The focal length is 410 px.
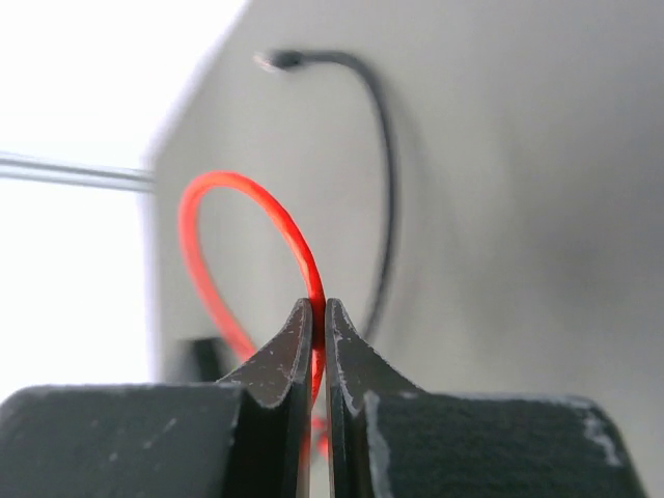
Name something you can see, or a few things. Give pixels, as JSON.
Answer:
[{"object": "red cable", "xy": [304, 271]}]

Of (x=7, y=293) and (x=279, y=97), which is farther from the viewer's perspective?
(x=7, y=293)

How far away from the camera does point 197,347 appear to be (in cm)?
37.5

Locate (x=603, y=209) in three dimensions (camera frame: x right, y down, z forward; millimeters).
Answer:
(95, -15, 141)

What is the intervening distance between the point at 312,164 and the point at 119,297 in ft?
1.641

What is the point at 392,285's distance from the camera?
0.218 m

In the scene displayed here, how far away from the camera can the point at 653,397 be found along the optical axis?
128 mm

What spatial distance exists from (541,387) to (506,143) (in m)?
0.099

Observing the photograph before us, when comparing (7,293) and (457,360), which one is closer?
(457,360)

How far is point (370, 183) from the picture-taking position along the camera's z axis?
23.4 centimetres

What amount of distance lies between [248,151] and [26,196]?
44.7cm

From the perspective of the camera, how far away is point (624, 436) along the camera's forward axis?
0.439 feet

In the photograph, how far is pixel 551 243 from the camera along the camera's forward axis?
0.155 metres

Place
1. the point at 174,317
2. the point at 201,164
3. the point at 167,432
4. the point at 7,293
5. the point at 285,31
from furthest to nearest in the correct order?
the point at 7,293, the point at 174,317, the point at 201,164, the point at 285,31, the point at 167,432

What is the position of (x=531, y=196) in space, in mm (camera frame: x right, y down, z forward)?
(80, -22, 161)

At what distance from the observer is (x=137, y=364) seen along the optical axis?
63.2 centimetres

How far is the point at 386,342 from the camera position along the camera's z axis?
0.219 meters

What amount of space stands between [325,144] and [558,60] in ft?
0.480
